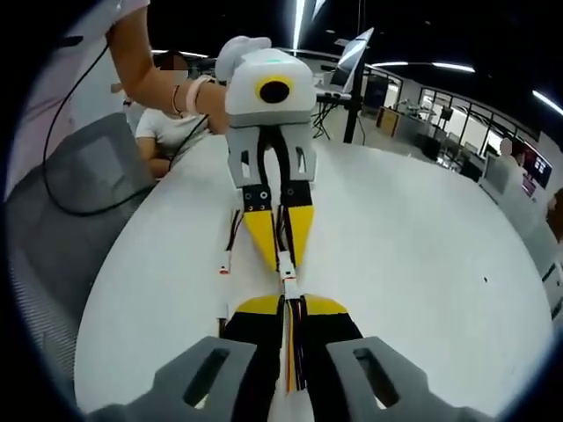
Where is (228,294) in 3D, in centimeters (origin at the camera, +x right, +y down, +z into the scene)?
(-5.5, 7.9, 15.6)

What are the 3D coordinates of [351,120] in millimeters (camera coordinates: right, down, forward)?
(244, -346, 606)

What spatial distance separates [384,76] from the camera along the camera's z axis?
3924 millimetres

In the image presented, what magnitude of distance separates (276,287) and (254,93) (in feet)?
0.555

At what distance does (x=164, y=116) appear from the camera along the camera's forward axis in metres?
0.583

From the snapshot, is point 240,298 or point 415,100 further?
point 415,100

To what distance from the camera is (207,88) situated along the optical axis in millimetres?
182

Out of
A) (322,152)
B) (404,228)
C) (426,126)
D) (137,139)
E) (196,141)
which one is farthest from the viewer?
(426,126)

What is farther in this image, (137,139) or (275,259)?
(137,139)

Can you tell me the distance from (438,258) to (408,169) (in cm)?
34.2

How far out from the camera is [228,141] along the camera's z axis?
0.151 metres

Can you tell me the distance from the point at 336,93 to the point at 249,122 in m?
0.408

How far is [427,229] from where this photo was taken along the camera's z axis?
0.251 meters

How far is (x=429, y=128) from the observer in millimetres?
3297

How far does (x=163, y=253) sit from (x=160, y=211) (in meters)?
0.086

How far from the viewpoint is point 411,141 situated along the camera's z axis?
142.56 inches

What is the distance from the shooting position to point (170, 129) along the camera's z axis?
62.0cm

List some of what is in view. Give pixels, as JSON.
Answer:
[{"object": "grey chair", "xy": [79, 189]}]
